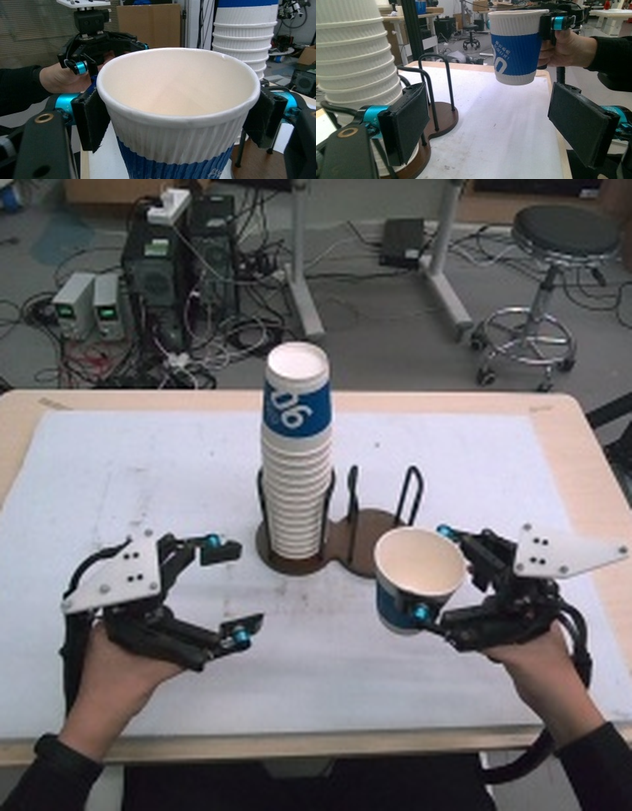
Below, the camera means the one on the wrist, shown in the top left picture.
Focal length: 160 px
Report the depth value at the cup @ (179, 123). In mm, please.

52 millimetres

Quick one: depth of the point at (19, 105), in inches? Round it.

13 inches

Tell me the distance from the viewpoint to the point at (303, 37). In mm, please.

2733 millimetres

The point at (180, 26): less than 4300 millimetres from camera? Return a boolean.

True

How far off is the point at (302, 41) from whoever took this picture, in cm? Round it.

276 centimetres

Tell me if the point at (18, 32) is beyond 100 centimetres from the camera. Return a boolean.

True

